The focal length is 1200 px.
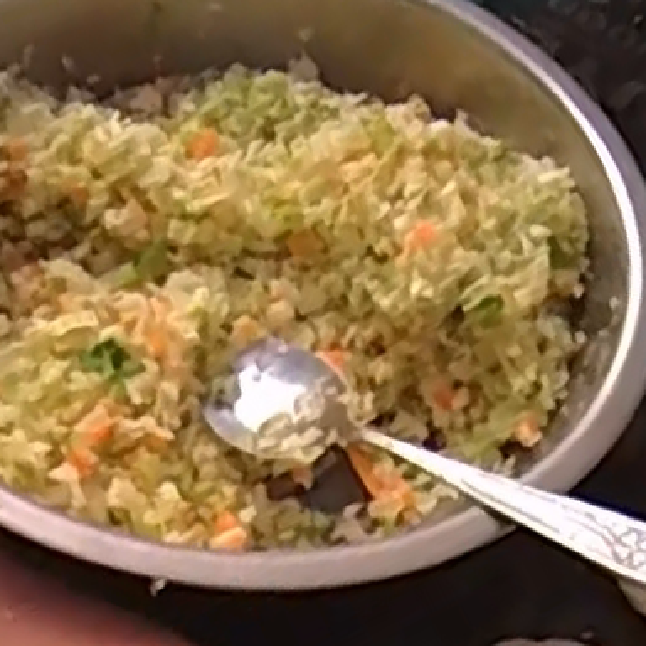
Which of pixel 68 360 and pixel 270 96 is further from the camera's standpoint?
pixel 270 96

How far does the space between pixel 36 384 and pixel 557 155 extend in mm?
189

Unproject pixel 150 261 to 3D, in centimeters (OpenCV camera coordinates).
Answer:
(-5.7, -2.0, 38.8)

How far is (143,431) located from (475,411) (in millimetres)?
108

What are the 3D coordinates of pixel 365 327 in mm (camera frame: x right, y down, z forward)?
(14, 1, 405)

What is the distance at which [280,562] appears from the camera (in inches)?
11.18

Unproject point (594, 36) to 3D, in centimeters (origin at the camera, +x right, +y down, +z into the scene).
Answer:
(12.6, -13.4, 56.1)

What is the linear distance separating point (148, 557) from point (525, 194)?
0.183 metres

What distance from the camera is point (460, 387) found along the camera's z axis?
1.291ft

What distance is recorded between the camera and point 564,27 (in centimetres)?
55.9

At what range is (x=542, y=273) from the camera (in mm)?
375

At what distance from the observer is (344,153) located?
0.406m

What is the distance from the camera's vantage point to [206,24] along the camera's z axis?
0.448 m

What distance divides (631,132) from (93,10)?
0.243 metres

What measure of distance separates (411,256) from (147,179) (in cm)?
9.0

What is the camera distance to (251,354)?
385 mm

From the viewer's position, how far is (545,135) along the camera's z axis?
1.364 feet

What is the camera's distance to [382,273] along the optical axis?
396mm

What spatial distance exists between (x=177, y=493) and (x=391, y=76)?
0.186 metres
